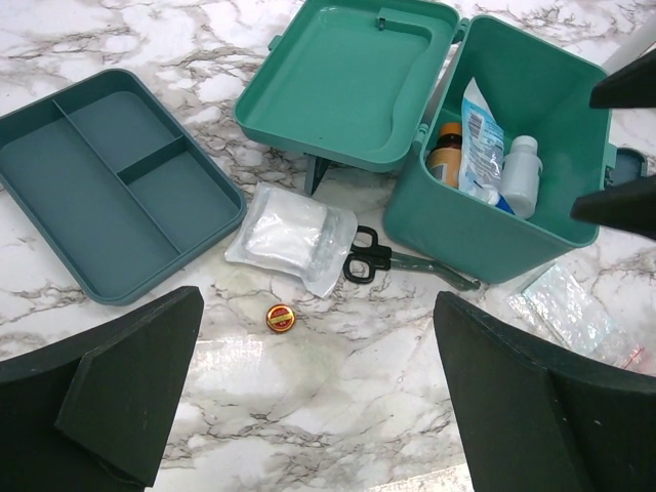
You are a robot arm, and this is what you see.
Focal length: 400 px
Input: If you sort the cap at pixel (281, 318) and the brown bottle at pixel (445, 158) by negative x ascending, which is at index 0, the brown bottle at pixel (445, 158) or the cap at pixel (281, 318)?
Options: the brown bottle | the cap
Output: the brown bottle
Input: To push the cap at pixel (281, 318) toward the brown bottle at pixel (445, 158), which side of the cap at pixel (281, 318) does my hand go on, right or left, from the camera's view?
Options: left | right
Output: left
